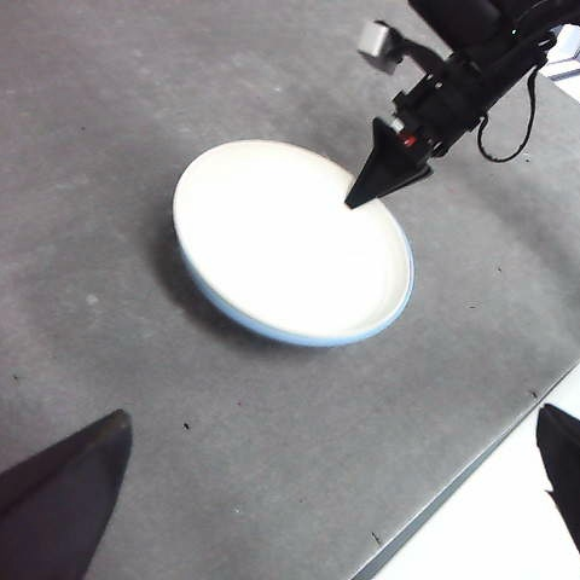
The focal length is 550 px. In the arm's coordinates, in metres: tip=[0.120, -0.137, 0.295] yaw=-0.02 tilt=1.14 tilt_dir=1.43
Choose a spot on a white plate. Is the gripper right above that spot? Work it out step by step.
White plate: pixel (305, 268)
Where the gripper would land: below the image
Gap right in the image ≈ 0.028 m
Gap up in the image ≈ 0.289 m
Image right, in the arm's axes = (cos(yaw), sin(yaw)) = (cos(-0.02), sin(-0.02)) = (1.000, -0.020)
Image up, in the arm's axes = (-sin(yaw), cos(yaw)) = (0.020, 1.000)
Move = gap right · image right + gap up · image up = 0.028 · (1.000, -0.020) + 0.289 · (0.020, 1.000) = (0.034, 0.288) m
Target = tip + move = (0.120, -0.137) + (0.034, 0.288) = (0.154, 0.151) m
Length of the move = √(0.034² + 0.288²) = 0.290 m
Lined up (within 0.02 m)? 0.290 ≥ 0.02, so no
